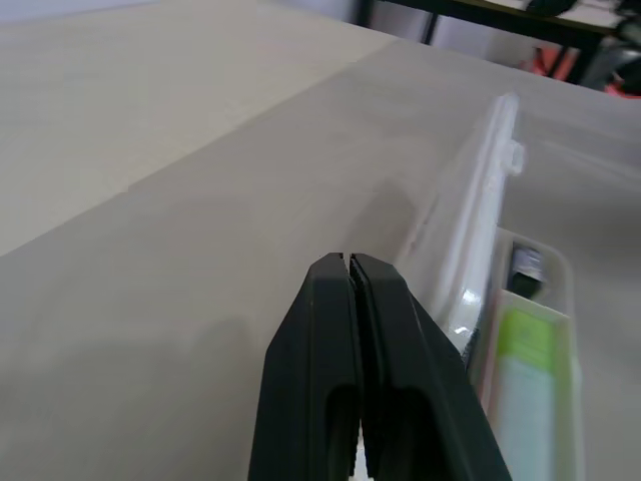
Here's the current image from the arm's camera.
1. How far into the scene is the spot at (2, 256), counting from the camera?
20.1 centimeters
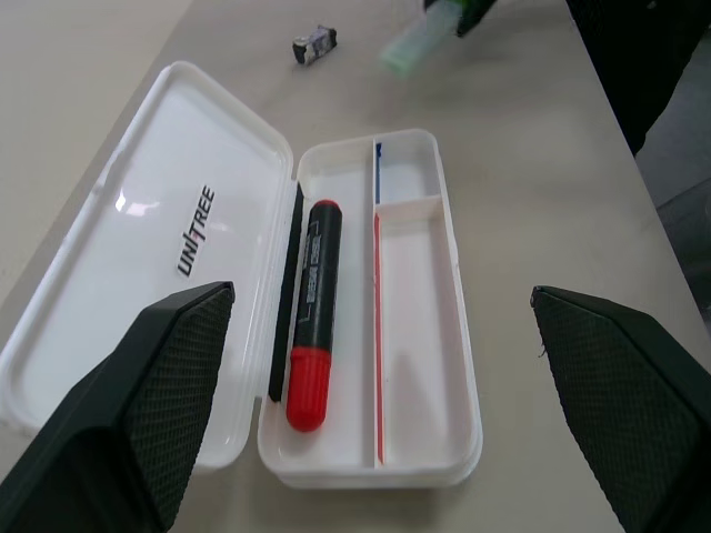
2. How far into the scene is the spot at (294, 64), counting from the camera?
38.6 centimeters
